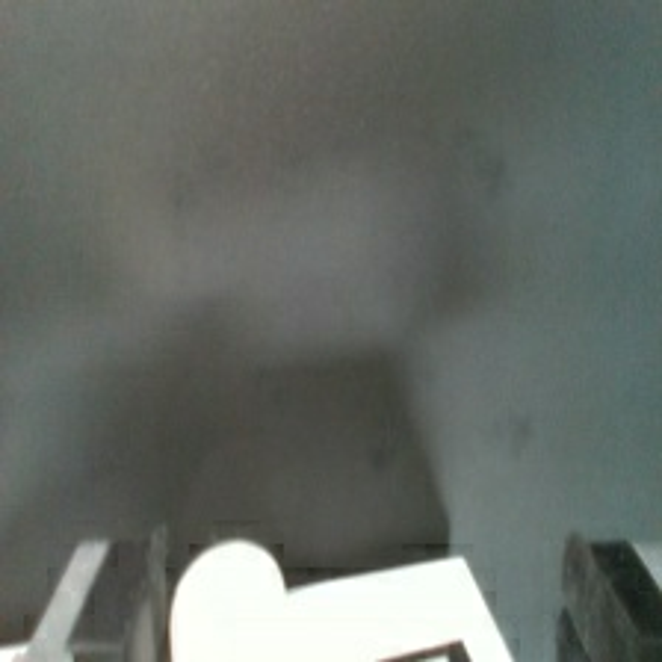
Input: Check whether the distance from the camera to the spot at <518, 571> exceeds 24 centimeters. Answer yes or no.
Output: No
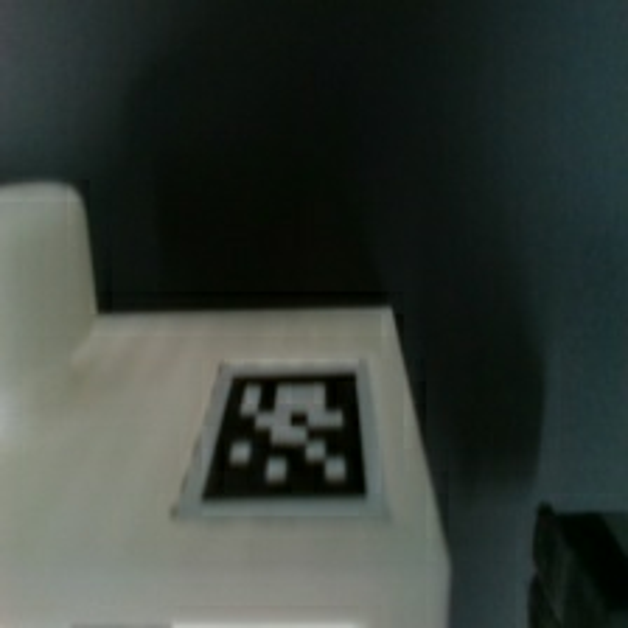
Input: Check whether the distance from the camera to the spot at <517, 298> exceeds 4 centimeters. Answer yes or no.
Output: Yes
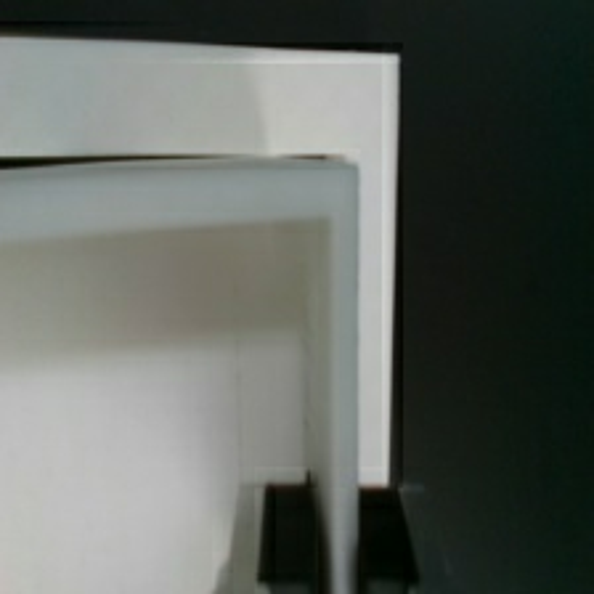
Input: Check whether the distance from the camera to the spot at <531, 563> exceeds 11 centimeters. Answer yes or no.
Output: Yes
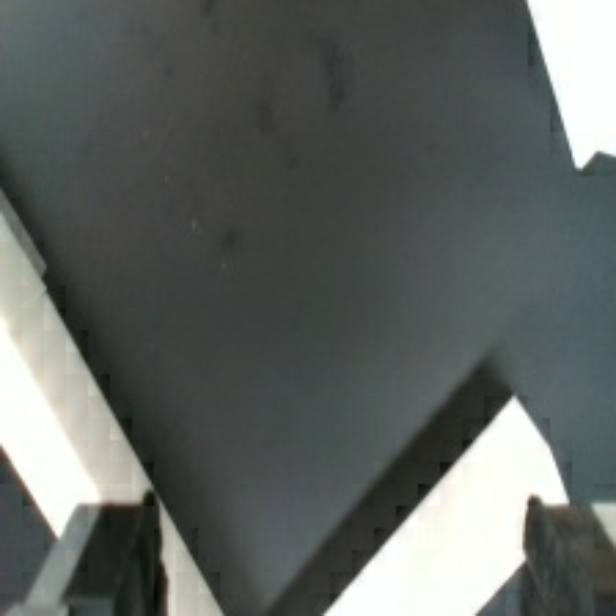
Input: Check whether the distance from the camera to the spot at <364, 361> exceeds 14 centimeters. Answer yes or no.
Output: Yes
